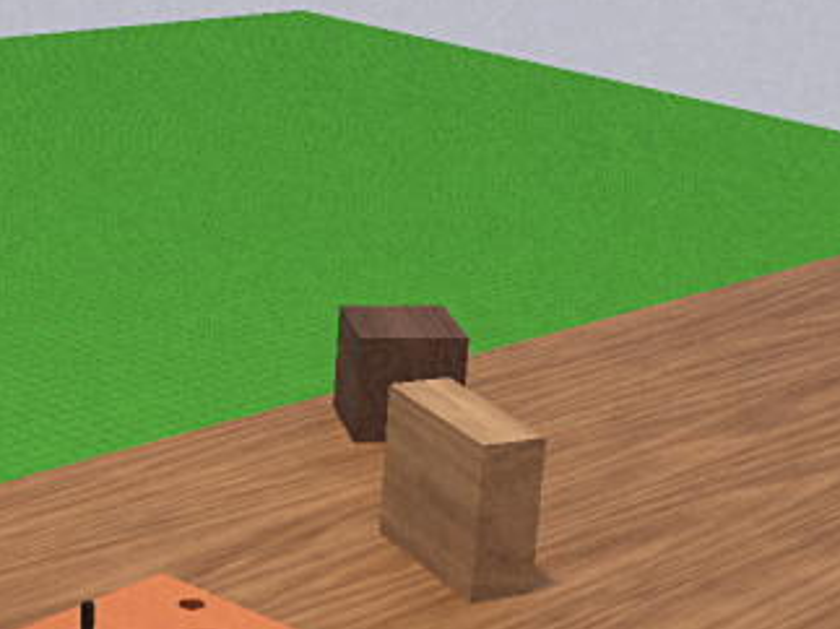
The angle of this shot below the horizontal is 17 degrees.
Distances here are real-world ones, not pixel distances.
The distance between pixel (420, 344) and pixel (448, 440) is 0.152 m.
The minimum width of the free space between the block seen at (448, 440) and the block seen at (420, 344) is 0.096 m.
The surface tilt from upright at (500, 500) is 0 degrees.
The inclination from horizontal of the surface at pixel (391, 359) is 90 degrees.
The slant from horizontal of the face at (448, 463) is 90 degrees.
